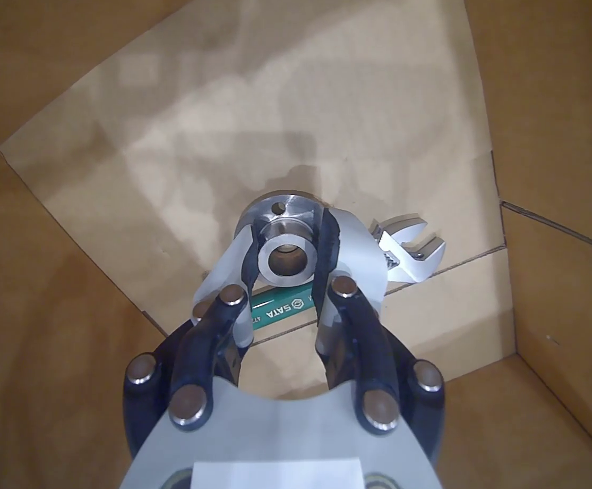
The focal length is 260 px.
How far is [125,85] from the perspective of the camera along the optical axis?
0.100 meters

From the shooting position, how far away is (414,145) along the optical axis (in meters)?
0.121

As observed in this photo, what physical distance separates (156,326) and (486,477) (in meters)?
0.232

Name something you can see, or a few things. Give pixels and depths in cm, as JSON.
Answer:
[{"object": "box floor", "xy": [279, 120], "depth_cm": 11.1}, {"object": "steel flanged bushing", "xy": [285, 236], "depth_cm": 12.1}, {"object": "adjustable wrench", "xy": [410, 255], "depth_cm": 14.2}]

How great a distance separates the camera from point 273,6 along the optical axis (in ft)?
0.300

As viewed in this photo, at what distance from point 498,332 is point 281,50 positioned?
0.764 feet

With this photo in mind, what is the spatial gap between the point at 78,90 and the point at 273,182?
0.094 m

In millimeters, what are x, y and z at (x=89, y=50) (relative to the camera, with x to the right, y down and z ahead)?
(-78, -73, 84)

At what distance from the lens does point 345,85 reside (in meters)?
0.106

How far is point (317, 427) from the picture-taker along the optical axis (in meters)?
0.055

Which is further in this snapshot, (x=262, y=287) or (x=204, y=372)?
(x=262, y=287)

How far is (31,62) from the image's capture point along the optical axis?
71 mm

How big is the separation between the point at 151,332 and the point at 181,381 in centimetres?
11.1

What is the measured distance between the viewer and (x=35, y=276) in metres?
0.107

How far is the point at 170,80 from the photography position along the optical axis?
0.101 meters

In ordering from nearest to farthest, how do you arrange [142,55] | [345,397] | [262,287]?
1. [345,397]
2. [142,55]
3. [262,287]

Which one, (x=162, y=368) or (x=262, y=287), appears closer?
(x=162, y=368)

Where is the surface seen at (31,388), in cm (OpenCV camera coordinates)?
(-10.2, 5.6, 9.0)
